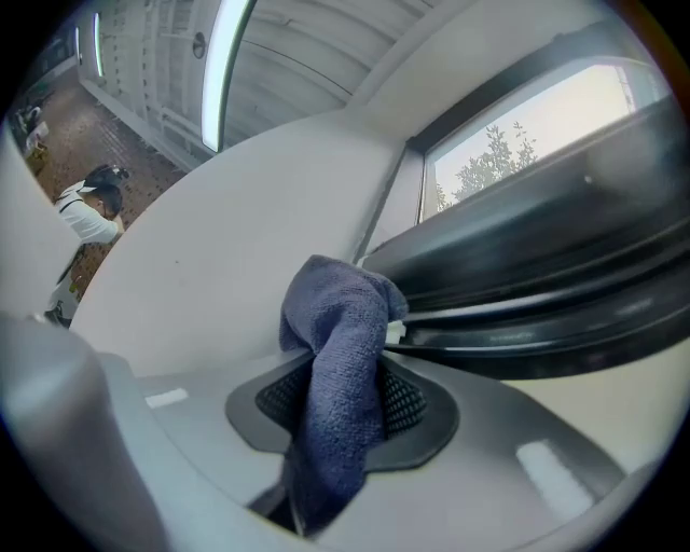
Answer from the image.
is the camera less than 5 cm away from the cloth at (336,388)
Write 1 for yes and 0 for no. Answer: 0
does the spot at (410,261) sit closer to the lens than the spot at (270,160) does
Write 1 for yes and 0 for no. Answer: 1
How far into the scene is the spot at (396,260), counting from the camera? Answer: Around 12.7 cm.
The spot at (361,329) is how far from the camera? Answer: Around 8.6 cm.
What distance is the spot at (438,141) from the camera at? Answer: Around 57.1 cm.
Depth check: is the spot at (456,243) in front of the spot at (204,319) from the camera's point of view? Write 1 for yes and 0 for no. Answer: 1
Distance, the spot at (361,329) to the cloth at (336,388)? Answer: Around 3.4 cm.
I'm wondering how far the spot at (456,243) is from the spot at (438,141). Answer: Around 84.7 cm.
